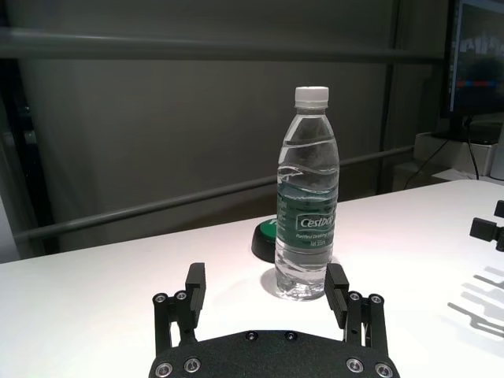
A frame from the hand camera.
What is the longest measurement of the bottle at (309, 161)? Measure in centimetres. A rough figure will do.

22cm

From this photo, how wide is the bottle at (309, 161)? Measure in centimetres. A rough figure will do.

6cm

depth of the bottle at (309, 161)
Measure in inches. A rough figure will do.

12in

